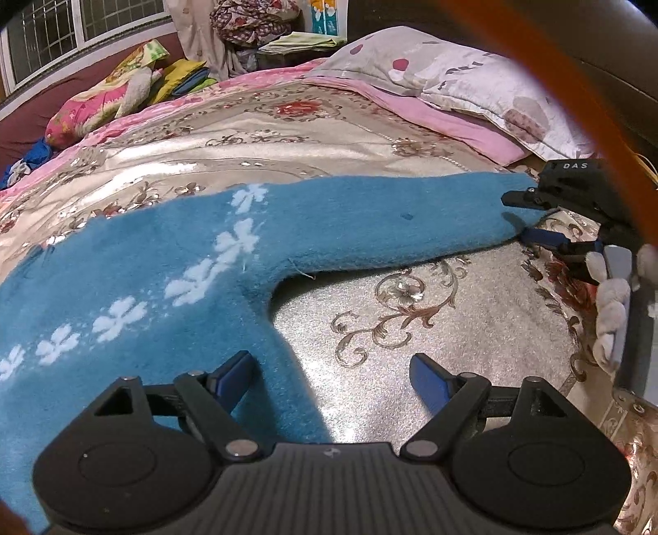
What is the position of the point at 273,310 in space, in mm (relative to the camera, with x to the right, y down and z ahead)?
(-40, 14, 205)

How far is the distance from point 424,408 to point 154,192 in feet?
1.33

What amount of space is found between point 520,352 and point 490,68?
537mm

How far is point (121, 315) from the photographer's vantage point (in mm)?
197

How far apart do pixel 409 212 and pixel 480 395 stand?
0.683 feet

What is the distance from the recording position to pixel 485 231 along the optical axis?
25.6 centimetres

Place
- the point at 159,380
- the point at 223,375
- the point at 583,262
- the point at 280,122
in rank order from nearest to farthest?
the point at 223,375, the point at 159,380, the point at 583,262, the point at 280,122

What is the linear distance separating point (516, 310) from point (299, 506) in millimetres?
226

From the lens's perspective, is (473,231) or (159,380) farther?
(473,231)

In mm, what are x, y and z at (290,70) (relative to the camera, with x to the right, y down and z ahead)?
(-150, -767, 881)

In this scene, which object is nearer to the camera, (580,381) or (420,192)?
(580,381)

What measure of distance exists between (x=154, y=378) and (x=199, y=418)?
114mm

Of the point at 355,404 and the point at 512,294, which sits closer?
the point at 355,404

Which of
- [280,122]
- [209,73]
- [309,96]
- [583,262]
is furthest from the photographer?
[209,73]

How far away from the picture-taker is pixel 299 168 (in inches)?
14.85

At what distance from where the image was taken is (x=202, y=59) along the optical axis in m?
1.36

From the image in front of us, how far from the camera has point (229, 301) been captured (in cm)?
18.3

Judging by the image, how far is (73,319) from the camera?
0.20m

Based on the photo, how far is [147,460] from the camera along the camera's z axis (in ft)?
0.16

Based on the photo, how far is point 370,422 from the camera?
0.16 meters

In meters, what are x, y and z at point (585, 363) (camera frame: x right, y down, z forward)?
(0.195, 0.058, 0.174)

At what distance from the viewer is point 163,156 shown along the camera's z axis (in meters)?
0.42

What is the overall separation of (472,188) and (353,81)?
49.0 cm
